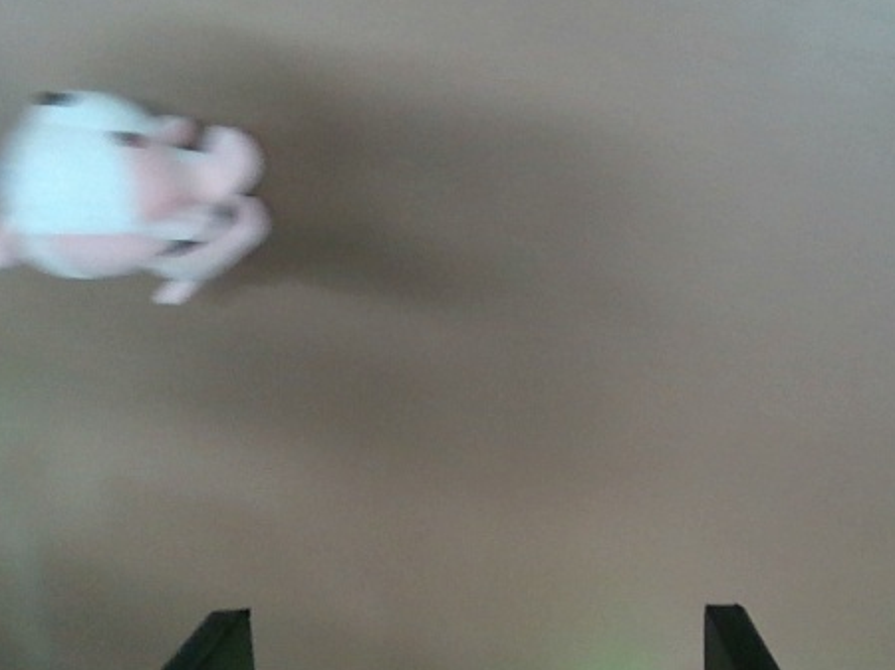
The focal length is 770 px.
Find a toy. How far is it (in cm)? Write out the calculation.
Location: (110, 189)
Edges: (109, 275), (139, 106)
Span in the image = sqrt((139 - 109)^2 + (275 - 106)^2) = 172 px
Actual span ≈ 11.1 cm
Depth = focal length * actual span / span in the image = 770 * 11.1 / 172 = 49.7 cm
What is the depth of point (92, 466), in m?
0.73
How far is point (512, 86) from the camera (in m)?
0.53
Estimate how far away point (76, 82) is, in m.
0.59
